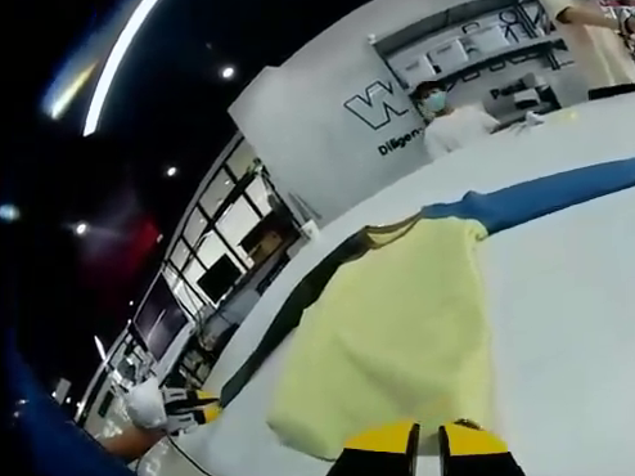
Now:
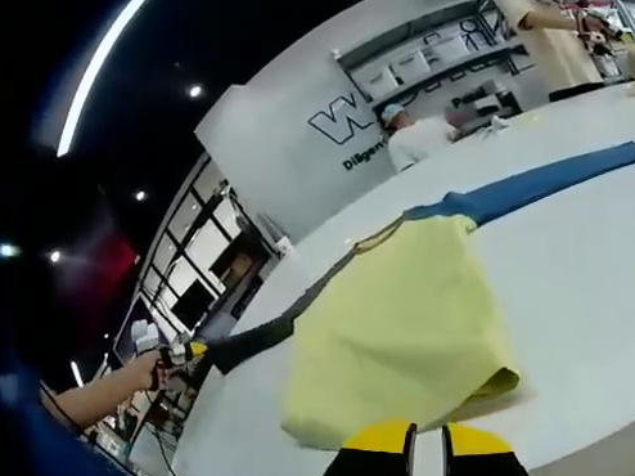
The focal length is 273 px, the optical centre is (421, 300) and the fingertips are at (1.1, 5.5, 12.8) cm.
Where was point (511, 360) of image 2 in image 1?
[483, 402]
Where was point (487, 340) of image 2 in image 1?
[464, 377]
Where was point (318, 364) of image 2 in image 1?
[313, 364]
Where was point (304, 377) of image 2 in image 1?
[298, 375]
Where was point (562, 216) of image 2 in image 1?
[581, 232]
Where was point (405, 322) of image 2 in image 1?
[397, 334]
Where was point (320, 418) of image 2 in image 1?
[307, 421]
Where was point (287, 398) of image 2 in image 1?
[278, 394]
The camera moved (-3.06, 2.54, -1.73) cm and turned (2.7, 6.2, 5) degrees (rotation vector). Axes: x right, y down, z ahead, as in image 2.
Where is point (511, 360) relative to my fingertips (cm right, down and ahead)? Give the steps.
In image 1: (483, 402)
Lens distortion: too large to triangulate
Depth by eye: about 15.5 cm
Right of the camera: about 5.4 cm
Down from the camera: about 3.6 cm
Offset = (right, down, depth) - fingertips = (5.4, 3.6, 15.5) - (1.1, 5.5, 12.8) = (4.3, -1.9, 2.7) cm
Is that point where the fingertips would close? no
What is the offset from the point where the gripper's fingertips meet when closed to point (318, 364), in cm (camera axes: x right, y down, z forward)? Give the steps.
In image 1: (313, 364)
Lens distortion: small
With the camera's turn undone = (313, 364) rotated by (-2.7, -6.2, -5) degrees = (283, 392)
Shift in x = 283 - 318 = -35 px
Pixels from centre = 283 - 421 = -138 px
Depth = (focal length * move right - pixels from centre * move ahead) / shift = (273 * (-3.06) - (-138) * (-1.73)) / (-35) = (-835.38 - 238.74) / (-35) = -1074.12 / (-35) = 30.7 cm
Right of the camera: about -12.5 cm
Down from the camera: about 7.7 cm
Offset = (right, down, depth) - fingertips = (-12.5, 7.7, 30.7) - (1.1, 5.5, 12.8) = (-13.6, 2.2, 17.9) cm
Is that point where the fingertips would close? no
